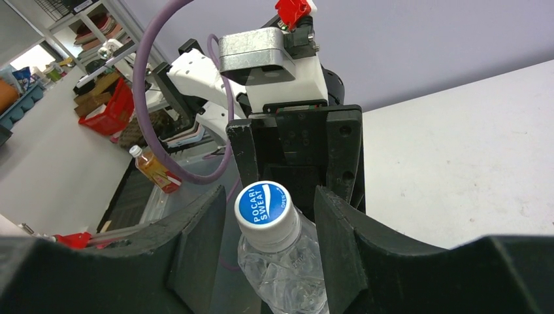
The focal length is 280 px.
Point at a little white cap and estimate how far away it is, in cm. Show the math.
Location: (268, 218)
Endpoints: (252, 184), (282, 249)
Apparent size = √((282 − 252)² + (249 − 184)²) = 72 px
Actual size ≈ 3.8 cm
Depth = focal length × actual size ÷ apparent size = 280 × 3.8 ÷ 72 = 14.8 cm
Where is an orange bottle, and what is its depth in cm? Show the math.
Location: (156, 173)
Endpoints: (131, 148), (176, 190)
Apparent size = √((176 − 131)² + (190 − 148)²) = 62 px
Actual size ≈ 18.9 cm
Depth = focal length × actual size ÷ apparent size = 280 × 18.9 ÷ 62 = 85.4 cm
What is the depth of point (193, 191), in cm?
88.2
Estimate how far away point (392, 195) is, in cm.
60.1
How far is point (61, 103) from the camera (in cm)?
229.9
